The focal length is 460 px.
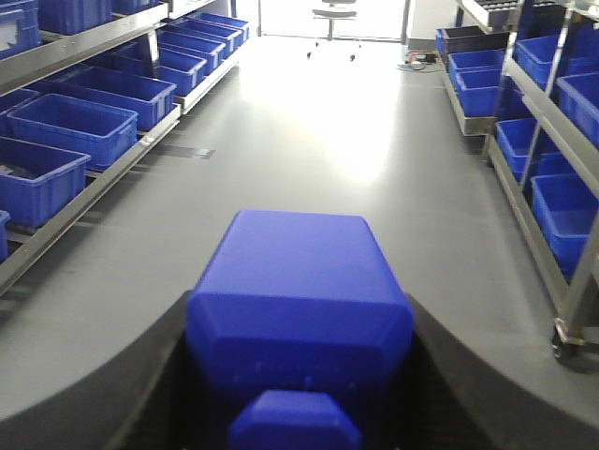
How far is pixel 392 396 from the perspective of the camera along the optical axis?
93mm

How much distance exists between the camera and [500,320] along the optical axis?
4.977 ft

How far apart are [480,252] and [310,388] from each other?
189.8 cm

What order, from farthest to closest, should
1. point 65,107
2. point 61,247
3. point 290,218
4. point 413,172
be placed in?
1. point 413,172
2. point 65,107
3. point 61,247
4. point 290,218

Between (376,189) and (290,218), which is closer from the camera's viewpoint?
(290,218)

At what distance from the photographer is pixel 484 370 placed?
0.08 meters

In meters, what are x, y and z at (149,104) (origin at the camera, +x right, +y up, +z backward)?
(-0.729, 0.514, -2.262)

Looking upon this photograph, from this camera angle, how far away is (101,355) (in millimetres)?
1365

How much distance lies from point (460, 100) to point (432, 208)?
0.91 m

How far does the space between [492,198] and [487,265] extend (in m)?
0.56

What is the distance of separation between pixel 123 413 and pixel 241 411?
0.087ft

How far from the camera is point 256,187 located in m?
2.30

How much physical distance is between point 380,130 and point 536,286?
156.3 cm

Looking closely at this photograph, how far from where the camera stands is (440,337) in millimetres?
94

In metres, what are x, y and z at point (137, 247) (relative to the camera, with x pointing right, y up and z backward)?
(-0.644, -0.147, -1.847)

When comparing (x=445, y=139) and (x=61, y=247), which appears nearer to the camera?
(x=61, y=247)

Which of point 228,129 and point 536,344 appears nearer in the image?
point 536,344

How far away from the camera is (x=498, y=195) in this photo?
87.83 inches

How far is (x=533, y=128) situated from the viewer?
2.25 m

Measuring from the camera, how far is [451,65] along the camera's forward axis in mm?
3126

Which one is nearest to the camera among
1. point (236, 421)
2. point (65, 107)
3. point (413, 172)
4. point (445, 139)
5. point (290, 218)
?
point (236, 421)

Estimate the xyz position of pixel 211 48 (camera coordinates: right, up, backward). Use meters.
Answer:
(-0.650, 1.200, -3.441)

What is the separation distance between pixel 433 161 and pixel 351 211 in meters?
0.74
